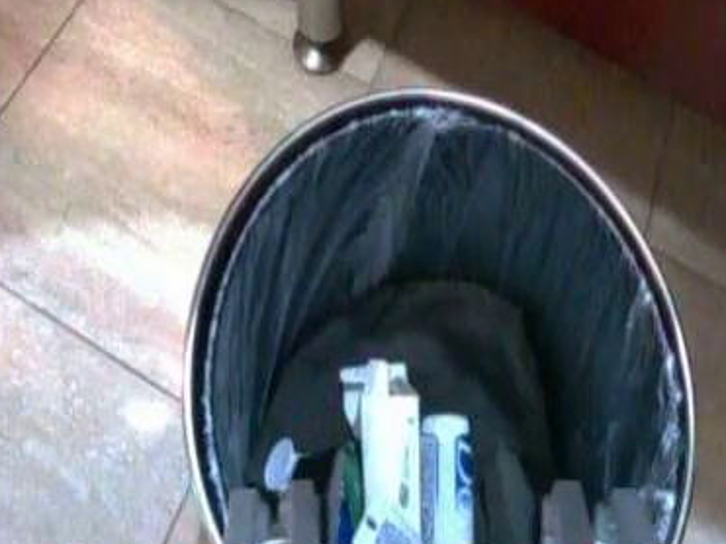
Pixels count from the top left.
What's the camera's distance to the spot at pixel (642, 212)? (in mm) 654
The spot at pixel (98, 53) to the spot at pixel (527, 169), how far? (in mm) 502
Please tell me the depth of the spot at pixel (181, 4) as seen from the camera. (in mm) 702
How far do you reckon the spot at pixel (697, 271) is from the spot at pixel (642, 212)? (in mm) 70
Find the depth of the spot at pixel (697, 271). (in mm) 633
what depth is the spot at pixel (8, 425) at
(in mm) 535
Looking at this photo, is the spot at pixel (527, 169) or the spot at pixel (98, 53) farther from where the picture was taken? spot at pixel (98, 53)
